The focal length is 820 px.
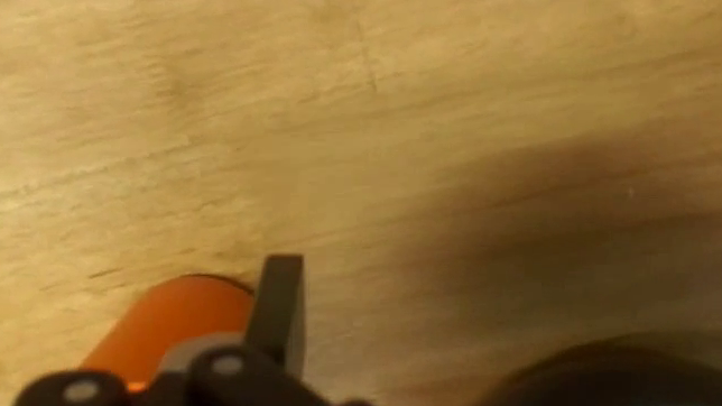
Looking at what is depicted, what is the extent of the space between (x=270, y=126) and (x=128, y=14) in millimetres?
57

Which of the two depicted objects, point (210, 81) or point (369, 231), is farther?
point (369, 231)

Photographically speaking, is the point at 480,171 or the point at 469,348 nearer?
the point at 480,171

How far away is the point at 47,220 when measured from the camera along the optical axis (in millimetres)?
286

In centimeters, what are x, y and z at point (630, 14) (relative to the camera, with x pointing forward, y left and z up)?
(25.6, -8.4, 5.9)

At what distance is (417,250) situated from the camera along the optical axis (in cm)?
28.9

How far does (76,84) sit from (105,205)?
0.043 meters

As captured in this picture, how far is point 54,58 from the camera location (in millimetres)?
264

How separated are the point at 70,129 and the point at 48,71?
0.79 inches

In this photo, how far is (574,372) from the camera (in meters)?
0.288

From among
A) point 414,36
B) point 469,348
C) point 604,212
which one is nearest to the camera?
point 414,36

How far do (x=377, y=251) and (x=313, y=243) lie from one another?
2.3 centimetres

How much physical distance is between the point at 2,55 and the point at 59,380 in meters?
0.186

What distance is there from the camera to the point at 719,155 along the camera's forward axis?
274 millimetres

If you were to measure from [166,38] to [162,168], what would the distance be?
4.5 centimetres

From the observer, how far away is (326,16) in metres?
0.257

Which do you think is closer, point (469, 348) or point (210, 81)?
point (210, 81)

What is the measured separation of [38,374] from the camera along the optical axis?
0.309 m

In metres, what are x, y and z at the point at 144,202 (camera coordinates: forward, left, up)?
(0.283, 0.075, 0.000)

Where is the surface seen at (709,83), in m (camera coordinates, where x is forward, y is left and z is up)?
(0.265, -0.113, 0.039)

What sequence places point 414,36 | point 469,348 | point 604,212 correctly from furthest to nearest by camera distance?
point 469,348
point 604,212
point 414,36

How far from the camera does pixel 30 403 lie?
10.6 centimetres

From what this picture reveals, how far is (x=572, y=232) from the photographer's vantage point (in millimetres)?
286
